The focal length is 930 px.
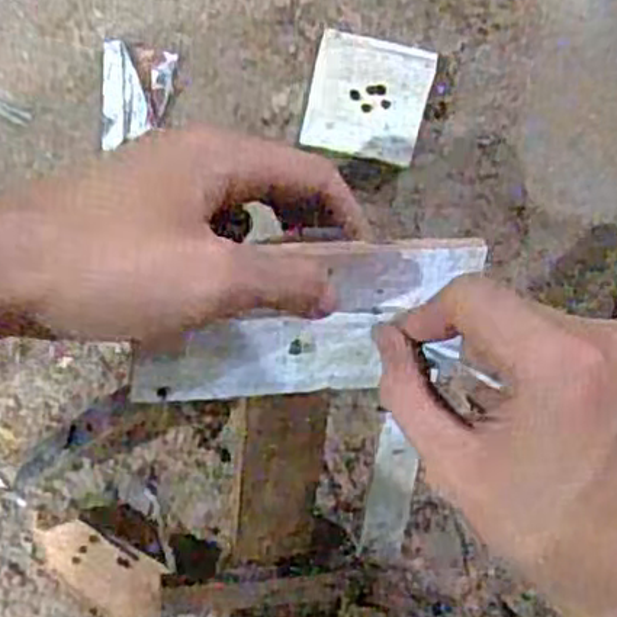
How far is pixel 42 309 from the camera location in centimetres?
27.3

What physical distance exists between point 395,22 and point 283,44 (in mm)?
52

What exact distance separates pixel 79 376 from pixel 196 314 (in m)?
0.170

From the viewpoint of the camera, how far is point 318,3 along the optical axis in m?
0.431

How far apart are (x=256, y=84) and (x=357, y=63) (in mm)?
47

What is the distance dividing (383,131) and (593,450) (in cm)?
19.8

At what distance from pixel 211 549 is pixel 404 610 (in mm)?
99

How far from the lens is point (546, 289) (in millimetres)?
434

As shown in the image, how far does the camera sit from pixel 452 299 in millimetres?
305

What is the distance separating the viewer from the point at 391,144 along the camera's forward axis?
0.421 m

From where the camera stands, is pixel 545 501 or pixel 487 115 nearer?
pixel 545 501

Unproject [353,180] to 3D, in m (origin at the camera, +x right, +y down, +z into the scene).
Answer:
(0.022, -0.058, 0.434)

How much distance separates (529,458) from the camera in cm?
28.2

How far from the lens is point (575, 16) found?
0.438 m

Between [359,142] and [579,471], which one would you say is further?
[359,142]

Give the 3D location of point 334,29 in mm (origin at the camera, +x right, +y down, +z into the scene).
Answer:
(13, -123, 425)

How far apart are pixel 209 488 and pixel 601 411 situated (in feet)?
0.738

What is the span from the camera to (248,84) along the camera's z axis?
43.2 cm

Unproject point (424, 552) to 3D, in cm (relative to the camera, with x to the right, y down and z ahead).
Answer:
(5.7, 11.9, 43.9)

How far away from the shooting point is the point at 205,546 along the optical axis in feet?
1.453

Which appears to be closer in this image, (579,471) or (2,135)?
(579,471)
